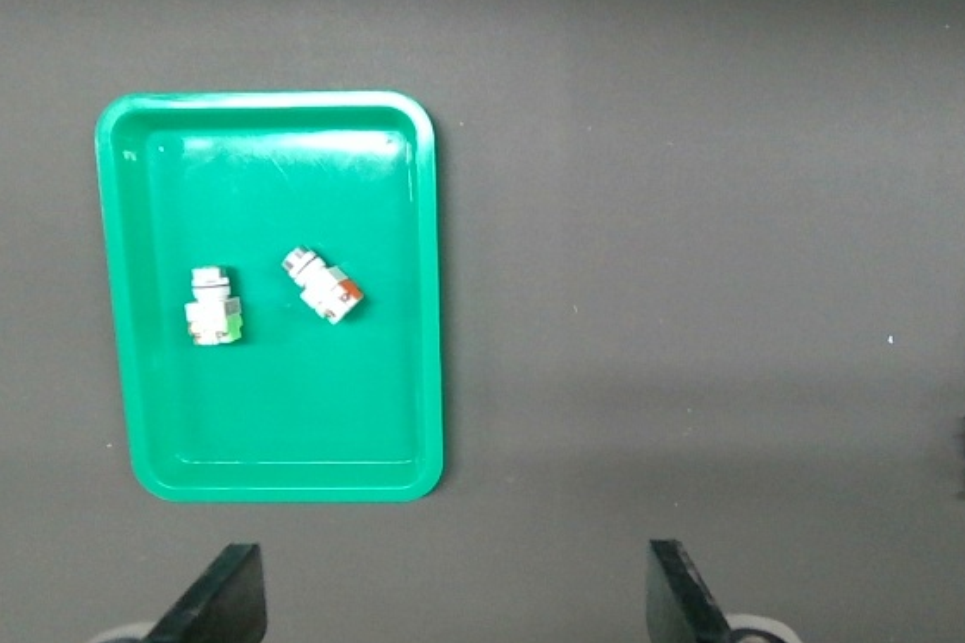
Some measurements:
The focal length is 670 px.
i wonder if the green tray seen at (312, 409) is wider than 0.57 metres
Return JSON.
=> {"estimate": false}
